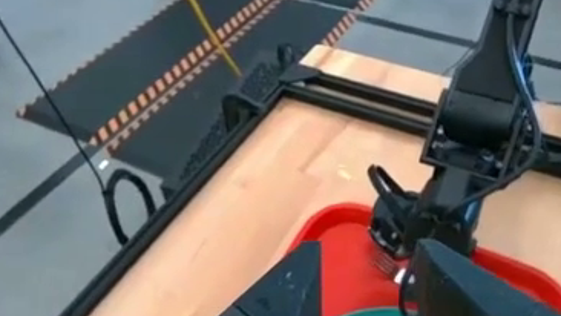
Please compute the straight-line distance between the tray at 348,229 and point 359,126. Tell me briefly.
Somewhere around 0.220 m.
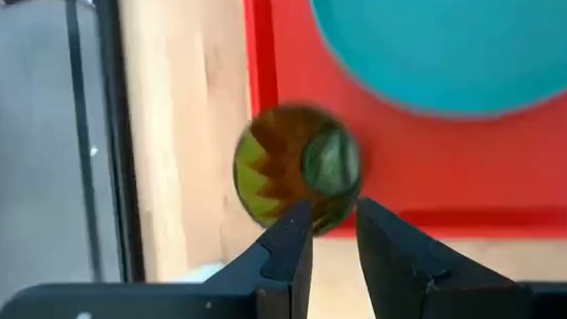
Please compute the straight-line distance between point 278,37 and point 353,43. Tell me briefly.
Somewhere around 0.086 m.
